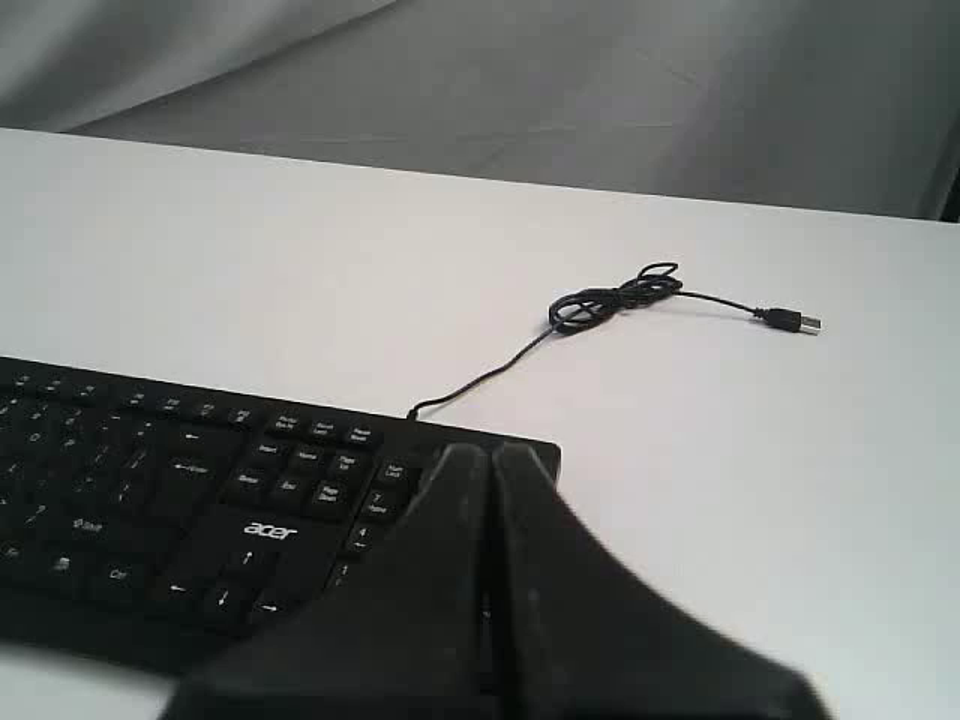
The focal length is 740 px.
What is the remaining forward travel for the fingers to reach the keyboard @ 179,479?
7.4 inches

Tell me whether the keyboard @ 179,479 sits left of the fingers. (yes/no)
Yes

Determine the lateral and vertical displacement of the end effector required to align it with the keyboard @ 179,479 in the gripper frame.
5.2 inches left and 4.1 inches down

